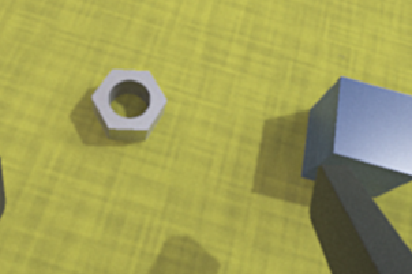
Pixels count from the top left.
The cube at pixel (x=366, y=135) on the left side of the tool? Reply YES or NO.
NO

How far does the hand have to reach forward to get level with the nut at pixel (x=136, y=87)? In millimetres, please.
46 mm forward.

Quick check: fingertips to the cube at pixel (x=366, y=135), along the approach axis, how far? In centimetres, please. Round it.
About 2 cm, forward only.

